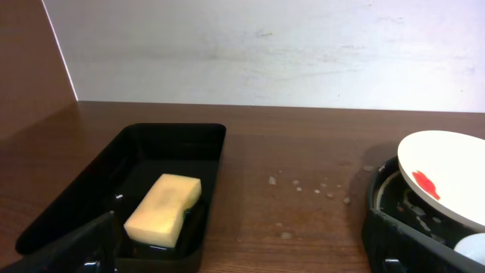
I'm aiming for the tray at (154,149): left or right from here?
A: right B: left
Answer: B
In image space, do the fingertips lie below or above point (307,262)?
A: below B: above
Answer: B
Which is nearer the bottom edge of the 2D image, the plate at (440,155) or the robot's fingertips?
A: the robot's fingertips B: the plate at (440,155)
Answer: A
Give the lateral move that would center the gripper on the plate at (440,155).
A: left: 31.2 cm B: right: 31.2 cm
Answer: B
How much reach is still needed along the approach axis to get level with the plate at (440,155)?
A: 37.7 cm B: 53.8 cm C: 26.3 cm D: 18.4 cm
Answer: C
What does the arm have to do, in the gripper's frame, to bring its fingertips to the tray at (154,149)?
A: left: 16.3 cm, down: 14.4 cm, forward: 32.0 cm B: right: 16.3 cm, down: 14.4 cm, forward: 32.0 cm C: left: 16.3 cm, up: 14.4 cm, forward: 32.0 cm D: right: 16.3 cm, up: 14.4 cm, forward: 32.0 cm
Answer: A
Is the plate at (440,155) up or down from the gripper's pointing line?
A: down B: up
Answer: A
